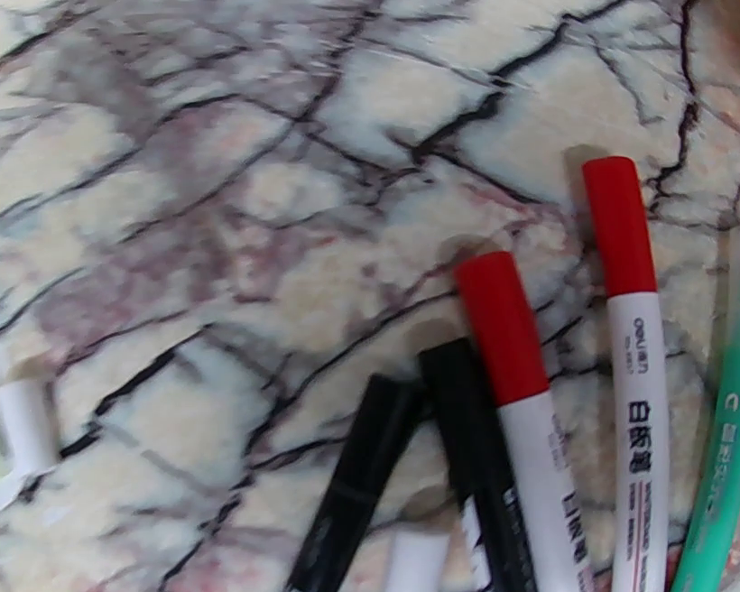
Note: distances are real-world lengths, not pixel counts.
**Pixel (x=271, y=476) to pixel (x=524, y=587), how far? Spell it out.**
Eight centimetres

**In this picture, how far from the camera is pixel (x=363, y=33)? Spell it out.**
Nineteen centimetres

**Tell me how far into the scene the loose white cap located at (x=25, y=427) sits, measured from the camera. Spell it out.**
Seventeen centimetres

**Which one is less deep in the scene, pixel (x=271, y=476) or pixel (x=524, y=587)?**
Pixel (x=524, y=587)

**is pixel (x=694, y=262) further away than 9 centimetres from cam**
Yep

